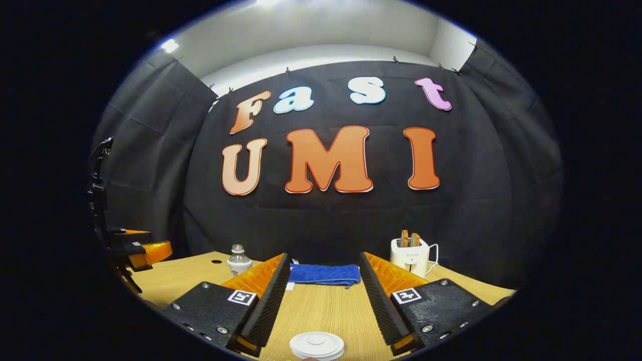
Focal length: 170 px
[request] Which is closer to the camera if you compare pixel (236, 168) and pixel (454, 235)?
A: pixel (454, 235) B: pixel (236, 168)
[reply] A: pixel (454, 235)
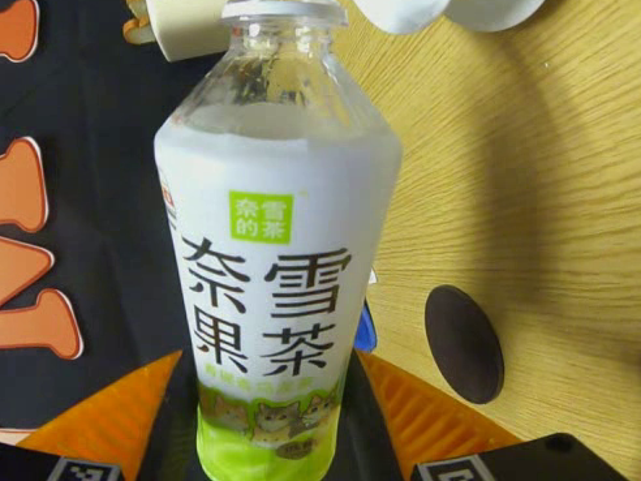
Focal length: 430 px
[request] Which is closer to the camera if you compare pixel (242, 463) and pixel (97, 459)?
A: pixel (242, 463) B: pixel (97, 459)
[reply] B: pixel (97, 459)
